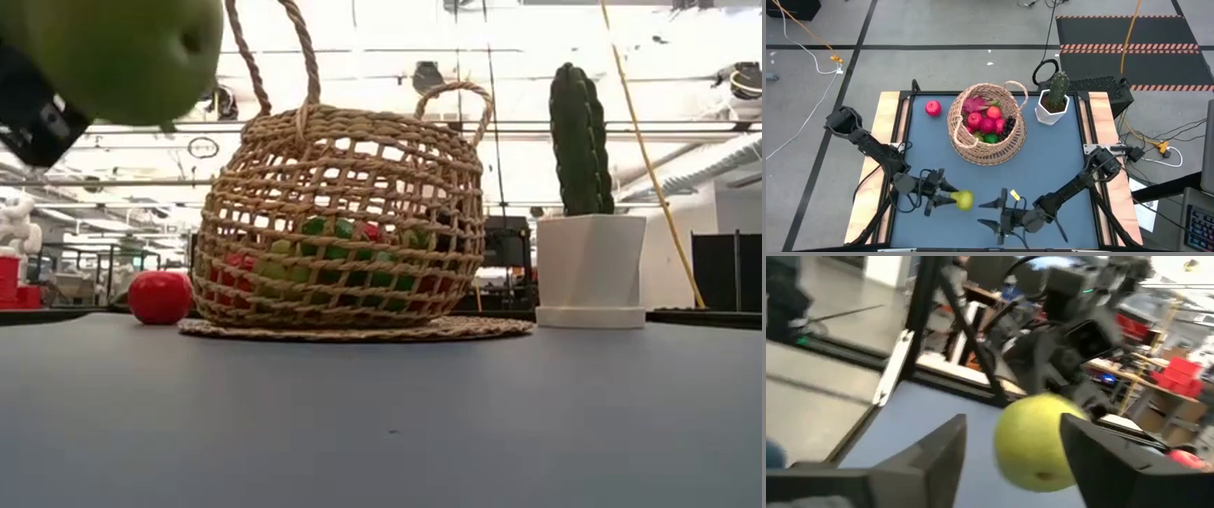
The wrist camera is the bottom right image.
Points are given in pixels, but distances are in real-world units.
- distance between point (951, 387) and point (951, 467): 428mm
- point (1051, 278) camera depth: 299mm
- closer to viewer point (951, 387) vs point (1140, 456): Point (1140, 456)
